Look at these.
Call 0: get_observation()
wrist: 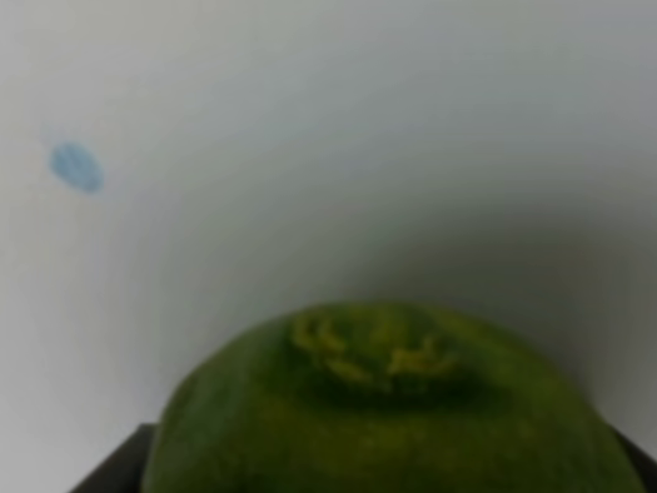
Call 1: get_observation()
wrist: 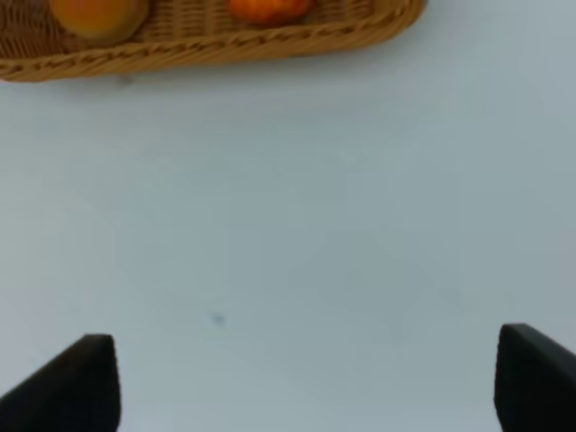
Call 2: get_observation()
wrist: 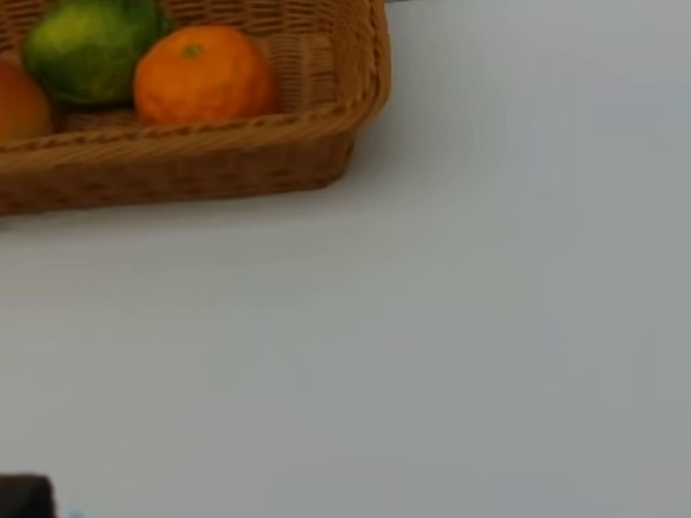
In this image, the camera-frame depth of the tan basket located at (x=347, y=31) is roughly five hundred eighty-four millimetres.
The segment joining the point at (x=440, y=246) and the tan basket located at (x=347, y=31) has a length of one hundred forty-eight millimetres.
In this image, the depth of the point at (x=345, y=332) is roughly four hundred eighty-six millimetres.
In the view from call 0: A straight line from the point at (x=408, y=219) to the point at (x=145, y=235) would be forty-two millimetres long.
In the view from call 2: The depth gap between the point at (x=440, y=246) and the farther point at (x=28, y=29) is one hundred seventeen millimetres.
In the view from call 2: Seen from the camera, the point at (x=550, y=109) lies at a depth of five hundred eighty millimetres.
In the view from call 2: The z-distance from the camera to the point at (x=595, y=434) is four hundred thirty-three millimetres.
